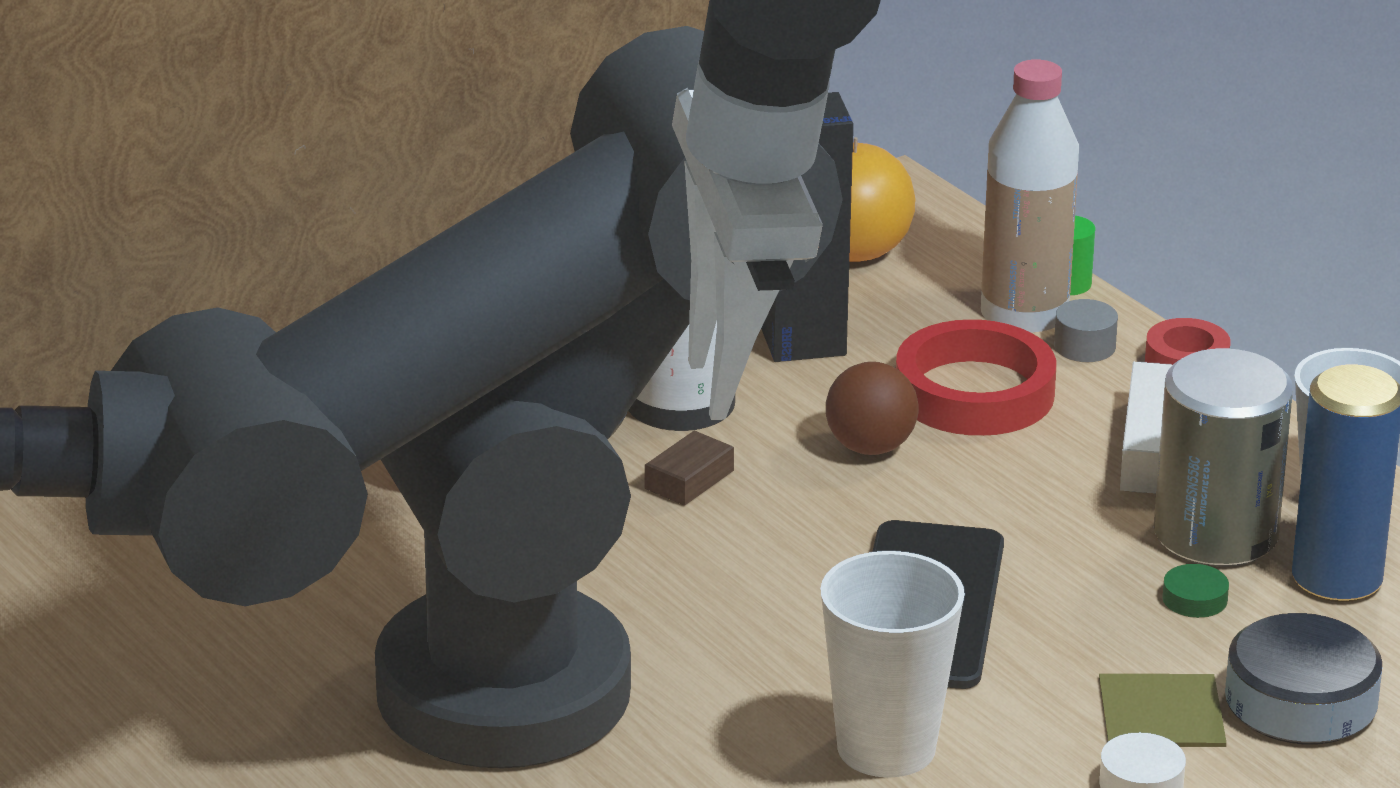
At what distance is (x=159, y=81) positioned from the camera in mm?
2671

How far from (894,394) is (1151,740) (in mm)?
335

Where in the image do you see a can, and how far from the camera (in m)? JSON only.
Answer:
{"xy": [1347, 483], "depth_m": 2.371}

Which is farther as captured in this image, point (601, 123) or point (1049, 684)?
point (1049, 684)

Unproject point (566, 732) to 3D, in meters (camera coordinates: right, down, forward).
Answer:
(-0.073, 0.184, 2.272)

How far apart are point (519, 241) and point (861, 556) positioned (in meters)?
0.277

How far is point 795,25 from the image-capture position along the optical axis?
5.977 ft

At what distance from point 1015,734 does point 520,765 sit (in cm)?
27.5

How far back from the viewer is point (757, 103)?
186.4cm

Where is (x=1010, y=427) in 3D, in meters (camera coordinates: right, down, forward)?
(0.191, 0.021, 2.571)

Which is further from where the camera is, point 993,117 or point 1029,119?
point 993,117

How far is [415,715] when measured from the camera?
7.461 ft

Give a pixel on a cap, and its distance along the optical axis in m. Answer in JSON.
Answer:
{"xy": [1195, 590], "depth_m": 2.406}

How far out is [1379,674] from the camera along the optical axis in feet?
7.559

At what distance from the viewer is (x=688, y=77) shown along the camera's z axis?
2177 mm

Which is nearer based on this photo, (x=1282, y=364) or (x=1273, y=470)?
(x=1273, y=470)

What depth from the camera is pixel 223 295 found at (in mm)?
2779

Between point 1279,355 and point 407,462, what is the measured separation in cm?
179.6

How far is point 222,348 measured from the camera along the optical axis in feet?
6.953
